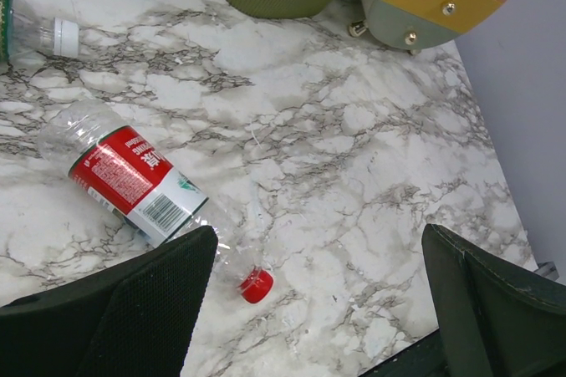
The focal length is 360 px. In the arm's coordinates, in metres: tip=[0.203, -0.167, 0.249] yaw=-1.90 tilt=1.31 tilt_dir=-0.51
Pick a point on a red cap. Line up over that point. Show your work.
Red cap: at (255, 287)
Going straight down, the gripper lands at: (176, 287)
Error right in the picture ≈ 0.061 m
Error up in the picture ≈ 0.001 m
Picture right, in the arm's axes = (cos(yaw), sin(yaw)) = (cos(-1.90), sin(-1.90)) = (-0.323, -0.946)
Picture up, in the arm's axes = (-sin(yaw), cos(yaw)) = (0.946, -0.323)
Move = error right * picture right + error up * picture up = 0.061 * (-0.323, -0.946) + 0.001 * (0.946, -0.323) = (-0.019, -0.058) m
Goal = tip + move = (0.203, -0.167) + (-0.019, -0.058) = (0.184, -0.225) m
Distance to move = sqrt((-0.019)^2 + (-0.058)^2) = 0.061 m
Lined up before moving (within 0.02 m)? 0.061 >= 0.02, so no
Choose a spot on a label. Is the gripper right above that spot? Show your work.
Label: at (122, 171)
Going straight down, the gripper lands at: (176, 287)
Error right in the picture ≈ -0.067 m
Error up in the picture ≈ 0.079 m
Picture right, in the arm's axes = (cos(yaw), sin(yaw)) = (cos(-1.90), sin(-1.90)) = (-0.323, -0.946)
Picture up, in the arm's axes = (-sin(yaw), cos(yaw)) = (0.946, -0.323)
Move = error right * picture right + error up * picture up = -0.067 * (-0.323, -0.946) + 0.079 * (0.946, -0.323) = (0.096, 0.038) m
Goal = tip + move = (0.203, -0.167) + (0.096, 0.038) = (0.299, -0.129) m
Distance to move = sqrt(0.096^2 + 0.038^2) = 0.103 m
Lined up (within 0.02 m)? 0.103 >= 0.02, so no
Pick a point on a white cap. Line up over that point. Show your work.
White cap: at (65, 28)
Going straight down, the gripper lands at: (176, 287)
Error right in the picture ≈ -0.132 m
Error up in the picture ≈ 0.201 m
Picture right, in the arm's axes = (cos(yaw), sin(yaw)) = (cos(-1.90), sin(-1.90)) = (-0.323, -0.946)
Picture up, in the arm's axes = (-sin(yaw), cos(yaw)) = (0.946, -0.323)
Move = error right * picture right + error up * picture up = -0.132 * (-0.323, -0.946) + 0.201 * (0.946, -0.323) = (0.233, 0.060) m
Goal = tip + move = (0.203, -0.167) + (0.233, 0.060) = (0.436, -0.107) m
Distance to move = sqrt(0.233^2 + 0.060^2) = 0.241 m
Lined up before moving (within 0.02 m)? 0.241 >= 0.02, so no
